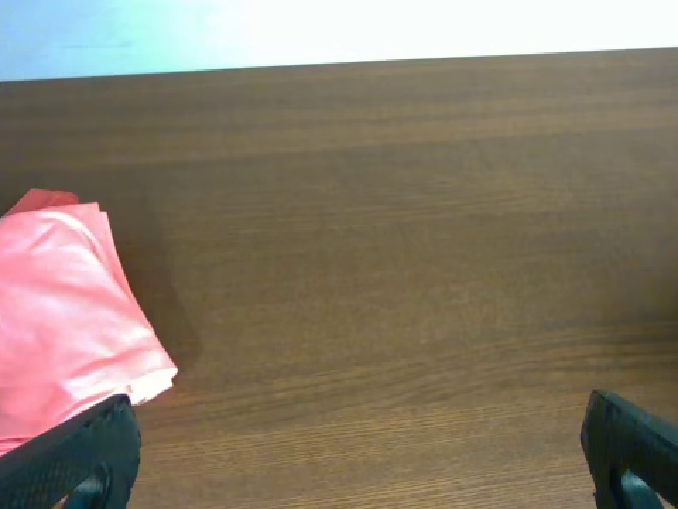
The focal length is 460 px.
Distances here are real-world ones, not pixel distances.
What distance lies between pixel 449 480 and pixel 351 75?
0.450 metres

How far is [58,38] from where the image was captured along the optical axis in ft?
1.698

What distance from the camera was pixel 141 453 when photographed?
1.074 ft

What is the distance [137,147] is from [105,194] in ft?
0.216

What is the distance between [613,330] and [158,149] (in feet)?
1.543

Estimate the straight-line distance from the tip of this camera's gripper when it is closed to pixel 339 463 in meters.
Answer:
0.253

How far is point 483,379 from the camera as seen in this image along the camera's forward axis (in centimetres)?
35.3

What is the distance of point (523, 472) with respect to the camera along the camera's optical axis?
31.5 cm

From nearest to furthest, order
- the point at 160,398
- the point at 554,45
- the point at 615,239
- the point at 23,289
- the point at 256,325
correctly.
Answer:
1. the point at 23,289
2. the point at 160,398
3. the point at 256,325
4. the point at 615,239
5. the point at 554,45

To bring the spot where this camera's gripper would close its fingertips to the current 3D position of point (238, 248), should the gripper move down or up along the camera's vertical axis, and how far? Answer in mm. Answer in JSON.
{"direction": "up", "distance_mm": 40}

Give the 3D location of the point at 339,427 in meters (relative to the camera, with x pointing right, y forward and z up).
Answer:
(0.001, 0.335, -0.126)

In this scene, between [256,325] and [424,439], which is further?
[256,325]

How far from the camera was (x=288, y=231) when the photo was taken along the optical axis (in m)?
0.431

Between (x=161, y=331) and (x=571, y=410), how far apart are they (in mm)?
327

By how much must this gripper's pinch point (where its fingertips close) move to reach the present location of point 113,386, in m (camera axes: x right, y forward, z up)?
(-0.153, 0.215, -0.053)

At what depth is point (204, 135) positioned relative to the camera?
50.1 centimetres

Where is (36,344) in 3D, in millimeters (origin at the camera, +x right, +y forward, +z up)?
(-196, 307, -58)

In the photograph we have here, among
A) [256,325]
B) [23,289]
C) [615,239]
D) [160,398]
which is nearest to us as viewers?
[23,289]

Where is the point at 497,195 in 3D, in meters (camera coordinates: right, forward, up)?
(0.161, 0.455, 0.059)

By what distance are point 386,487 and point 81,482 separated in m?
0.274

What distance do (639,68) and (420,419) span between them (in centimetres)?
54.5

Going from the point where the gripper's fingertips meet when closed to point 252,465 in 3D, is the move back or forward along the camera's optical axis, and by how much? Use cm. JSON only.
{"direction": "forward", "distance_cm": 22.7}

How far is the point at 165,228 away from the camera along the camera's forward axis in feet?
1.424

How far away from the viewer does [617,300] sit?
39.0 cm

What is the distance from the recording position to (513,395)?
0.346m

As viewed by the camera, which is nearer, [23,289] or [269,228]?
[23,289]
